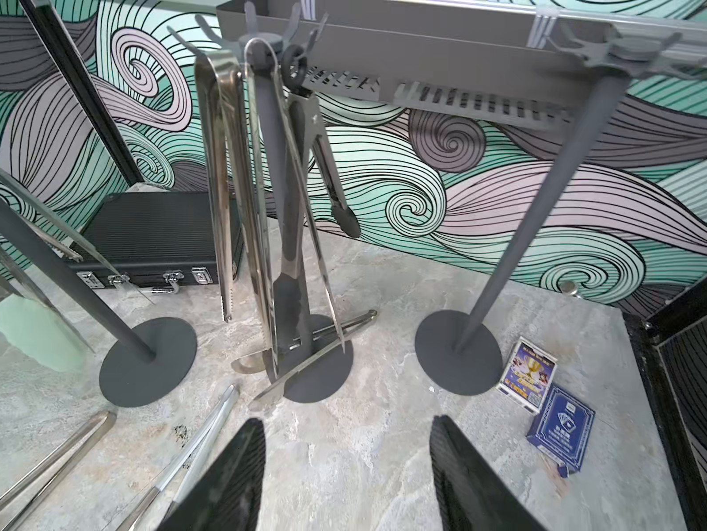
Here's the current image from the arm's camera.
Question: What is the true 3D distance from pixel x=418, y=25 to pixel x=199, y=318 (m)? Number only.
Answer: 0.520

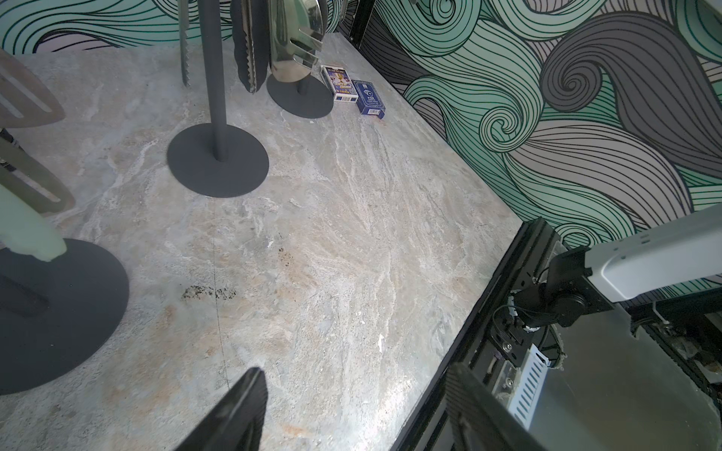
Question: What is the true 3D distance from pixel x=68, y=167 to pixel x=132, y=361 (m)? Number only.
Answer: 0.248

